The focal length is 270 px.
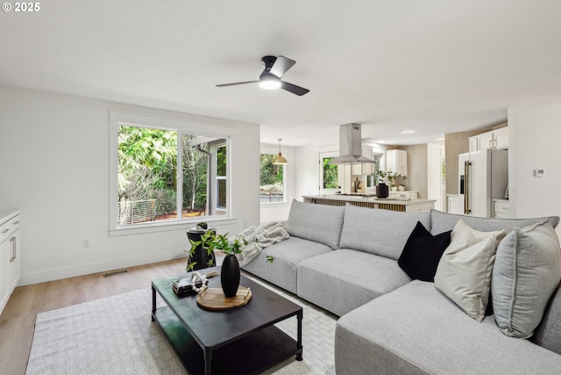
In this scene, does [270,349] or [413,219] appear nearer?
[270,349]

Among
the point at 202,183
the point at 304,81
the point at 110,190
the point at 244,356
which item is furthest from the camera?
the point at 202,183

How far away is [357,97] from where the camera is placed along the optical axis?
3.77 meters

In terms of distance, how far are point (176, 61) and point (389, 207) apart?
379cm

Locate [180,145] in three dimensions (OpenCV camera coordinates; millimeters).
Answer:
(-1689, -708, 4598)

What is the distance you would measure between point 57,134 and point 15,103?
0.51 meters

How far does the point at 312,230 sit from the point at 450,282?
182cm

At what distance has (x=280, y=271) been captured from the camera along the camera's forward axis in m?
2.88

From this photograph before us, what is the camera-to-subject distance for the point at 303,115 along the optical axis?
15.7ft

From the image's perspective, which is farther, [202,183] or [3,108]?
[202,183]

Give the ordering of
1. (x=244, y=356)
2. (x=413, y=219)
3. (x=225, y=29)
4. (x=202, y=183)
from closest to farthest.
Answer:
1. (x=244, y=356)
2. (x=225, y=29)
3. (x=413, y=219)
4. (x=202, y=183)

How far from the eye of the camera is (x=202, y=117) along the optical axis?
4758 mm

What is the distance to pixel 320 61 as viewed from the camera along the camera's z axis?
8.66 feet

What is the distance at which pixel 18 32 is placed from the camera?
81.2 inches

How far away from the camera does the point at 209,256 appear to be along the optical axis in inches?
131

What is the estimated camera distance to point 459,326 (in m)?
1.42

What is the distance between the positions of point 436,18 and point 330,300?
2310 mm

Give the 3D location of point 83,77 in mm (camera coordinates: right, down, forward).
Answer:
(-2130, -1186, 2957)

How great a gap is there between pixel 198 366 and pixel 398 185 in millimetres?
8323

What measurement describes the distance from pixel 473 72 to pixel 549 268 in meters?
2.32

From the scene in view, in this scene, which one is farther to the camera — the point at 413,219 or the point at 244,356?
the point at 413,219

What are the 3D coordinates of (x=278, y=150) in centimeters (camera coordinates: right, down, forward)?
(-7, -114, 845)

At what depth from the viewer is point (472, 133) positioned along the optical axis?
6180 mm
